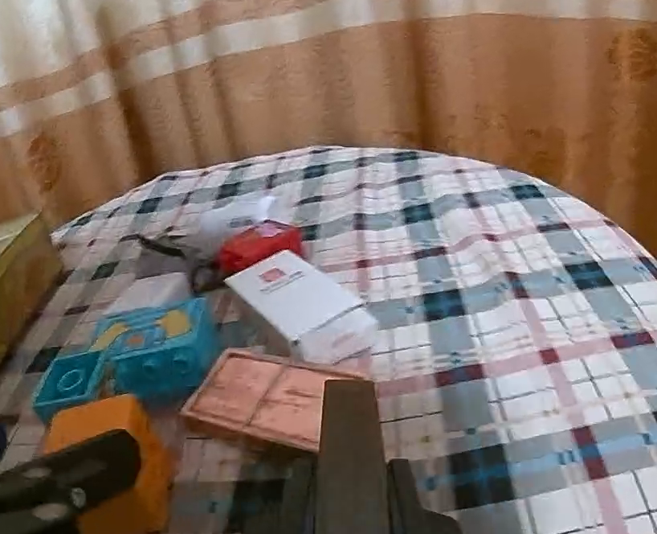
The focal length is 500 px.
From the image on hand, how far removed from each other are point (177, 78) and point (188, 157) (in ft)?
0.324

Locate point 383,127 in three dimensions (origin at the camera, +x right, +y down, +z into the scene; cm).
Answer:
(5.6, -14.8, 50.4)

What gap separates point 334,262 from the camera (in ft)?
1.008

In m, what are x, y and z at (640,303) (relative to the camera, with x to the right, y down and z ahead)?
(0.152, 0.013, 0.207)

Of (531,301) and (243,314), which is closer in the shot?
(531,301)

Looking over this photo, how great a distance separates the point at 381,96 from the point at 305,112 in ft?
0.286

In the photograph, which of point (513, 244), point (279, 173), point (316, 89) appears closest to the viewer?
point (513, 244)

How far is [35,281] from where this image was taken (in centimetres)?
33.1

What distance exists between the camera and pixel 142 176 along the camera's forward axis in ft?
1.933

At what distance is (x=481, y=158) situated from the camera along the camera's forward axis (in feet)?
1.818

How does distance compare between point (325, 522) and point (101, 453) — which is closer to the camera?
point (325, 522)

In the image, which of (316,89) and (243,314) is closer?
(243,314)

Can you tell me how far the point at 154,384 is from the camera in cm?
21.4

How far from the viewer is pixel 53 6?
0.529 m

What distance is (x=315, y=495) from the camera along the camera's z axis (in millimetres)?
94

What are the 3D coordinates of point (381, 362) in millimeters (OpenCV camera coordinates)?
(24, 43, 219)

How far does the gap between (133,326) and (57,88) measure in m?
0.526

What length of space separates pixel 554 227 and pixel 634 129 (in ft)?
1.459

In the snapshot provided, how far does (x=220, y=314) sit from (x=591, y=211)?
0.245 meters

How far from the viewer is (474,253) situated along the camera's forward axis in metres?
0.278

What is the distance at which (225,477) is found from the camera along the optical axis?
0.585 feet

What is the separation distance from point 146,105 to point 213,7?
0.483 feet

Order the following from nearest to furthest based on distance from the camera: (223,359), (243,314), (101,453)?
(101,453) → (223,359) → (243,314)
